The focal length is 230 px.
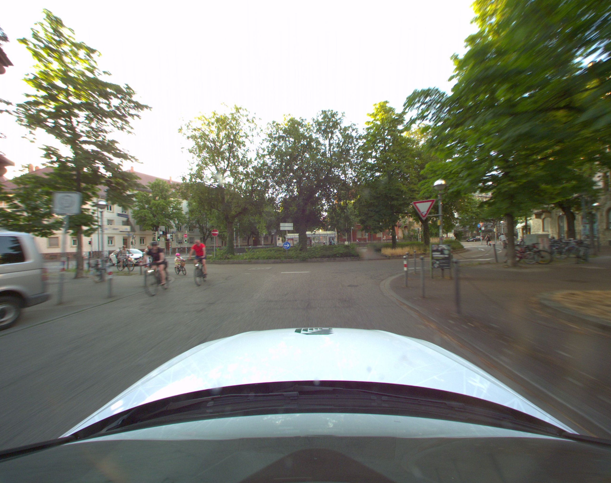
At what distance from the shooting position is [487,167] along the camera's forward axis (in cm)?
538

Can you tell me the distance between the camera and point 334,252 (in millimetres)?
18416

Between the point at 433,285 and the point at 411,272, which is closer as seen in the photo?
the point at 433,285

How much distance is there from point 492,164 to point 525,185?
5.42m

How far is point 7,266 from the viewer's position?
4.74m

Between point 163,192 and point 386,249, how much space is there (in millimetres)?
47847

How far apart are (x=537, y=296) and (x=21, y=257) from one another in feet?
35.4

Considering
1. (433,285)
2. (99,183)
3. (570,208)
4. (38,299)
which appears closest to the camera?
(38,299)

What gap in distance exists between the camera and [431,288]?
21.8ft

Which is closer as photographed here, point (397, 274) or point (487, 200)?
point (397, 274)

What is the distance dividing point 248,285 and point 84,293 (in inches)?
214

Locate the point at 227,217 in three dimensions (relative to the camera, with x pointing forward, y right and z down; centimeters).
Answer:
(2115, -712, -214)

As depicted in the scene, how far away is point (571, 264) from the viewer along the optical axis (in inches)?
412

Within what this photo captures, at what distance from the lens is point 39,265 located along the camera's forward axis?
5294mm

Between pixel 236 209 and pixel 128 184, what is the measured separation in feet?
23.0

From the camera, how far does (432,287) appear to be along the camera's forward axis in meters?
6.74

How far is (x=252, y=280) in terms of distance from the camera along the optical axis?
30.3ft

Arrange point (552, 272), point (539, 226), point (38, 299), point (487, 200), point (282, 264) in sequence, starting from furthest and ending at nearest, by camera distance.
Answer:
point (539, 226)
point (282, 264)
point (487, 200)
point (552, 272)
point (38, 299)

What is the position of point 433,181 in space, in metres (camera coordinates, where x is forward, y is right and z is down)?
(9.09, 5.14, -2.35)

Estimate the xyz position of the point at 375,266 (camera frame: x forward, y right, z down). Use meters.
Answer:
(12.77, 3.89, 1.38)

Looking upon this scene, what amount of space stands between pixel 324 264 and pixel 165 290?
9.38 meters

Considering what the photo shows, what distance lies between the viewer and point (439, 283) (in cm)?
732

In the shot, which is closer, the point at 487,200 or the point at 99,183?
the point at 487,200
